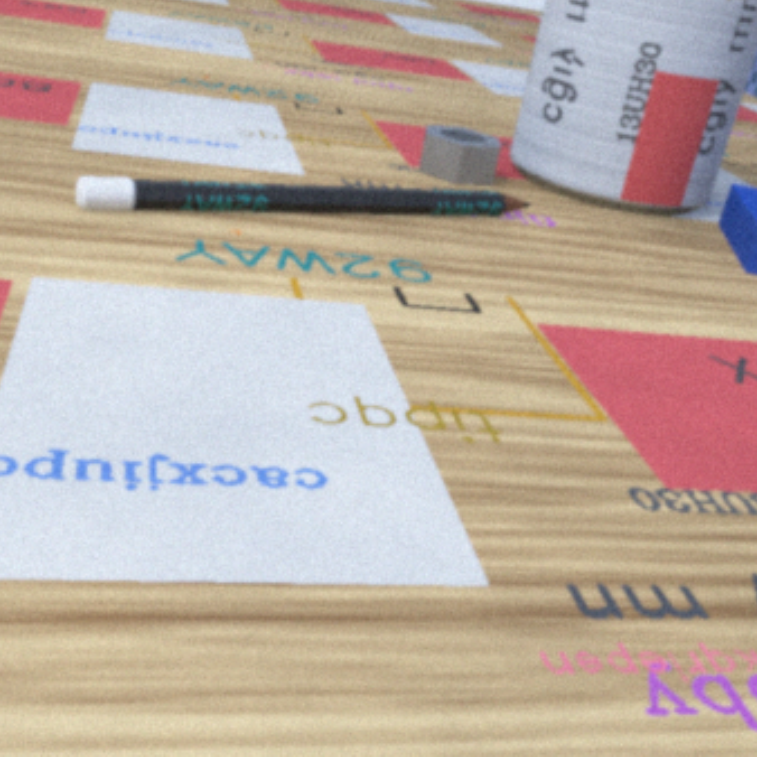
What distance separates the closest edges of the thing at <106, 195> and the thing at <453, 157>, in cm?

~3 centimetres

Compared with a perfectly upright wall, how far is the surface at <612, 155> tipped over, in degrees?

~0°

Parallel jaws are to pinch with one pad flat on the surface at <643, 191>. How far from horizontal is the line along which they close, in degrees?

~1°

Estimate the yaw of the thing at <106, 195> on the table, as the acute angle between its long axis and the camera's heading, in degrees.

~59°

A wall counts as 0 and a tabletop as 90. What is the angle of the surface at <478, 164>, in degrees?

~0°

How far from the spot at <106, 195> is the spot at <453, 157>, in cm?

~13 centimetres

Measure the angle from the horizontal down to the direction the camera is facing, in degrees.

~26°

